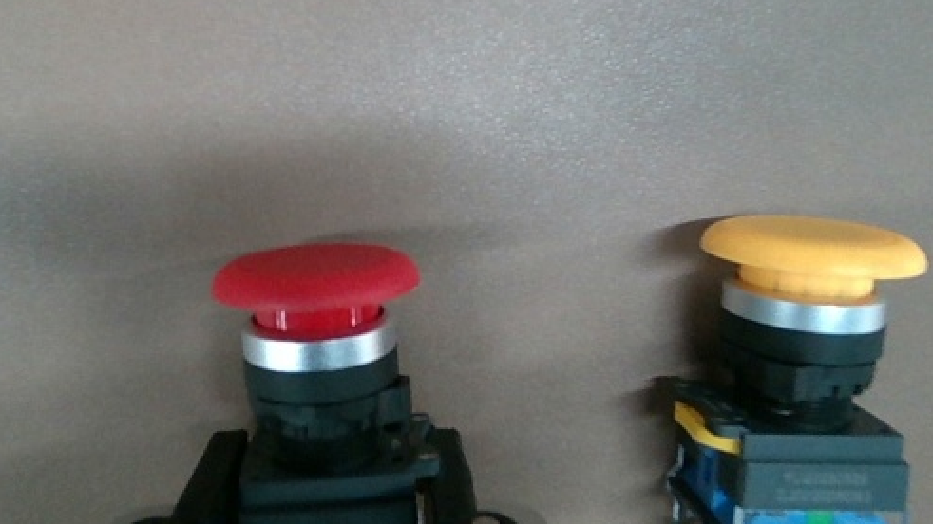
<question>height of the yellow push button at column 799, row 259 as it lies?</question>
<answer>28 mm.</answer>
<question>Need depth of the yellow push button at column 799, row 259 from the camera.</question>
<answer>138 mm.</answer>
